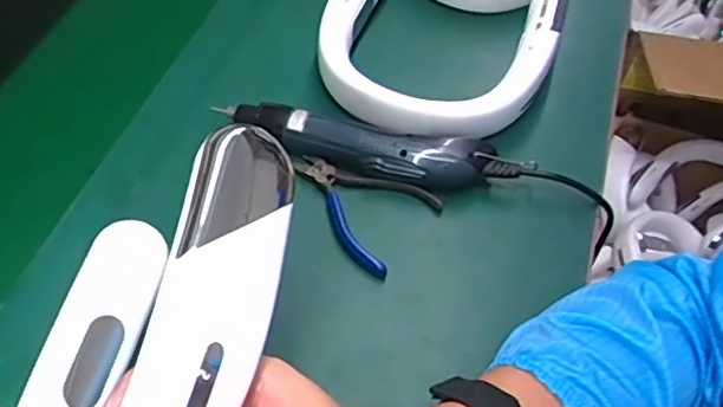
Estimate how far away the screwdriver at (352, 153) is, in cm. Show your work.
Edge pixels: (213, 110), (535, 169)
Physical size across the view ≈ 25.7 cm
Size in pixels = sqrt((535 - 213)^2 + (169 - 110)^2) = 327 px
Focal length ≈ 660 px
Distance = focal length * physical size / size in pixels = 660 * 25.7 / 327 = 51.9 cm
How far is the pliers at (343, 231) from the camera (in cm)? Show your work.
Edge pixels: (293, 163), (441, 211)
Physical size across the view ≈ 11.9 cm
Size in pixels = sqrt((441 - 293)^2 + (211 - 163)^2) = 156 px
Distance = focal length * physical size / size in pixels = 660 * 11.9 / 156 = 50.3 cm
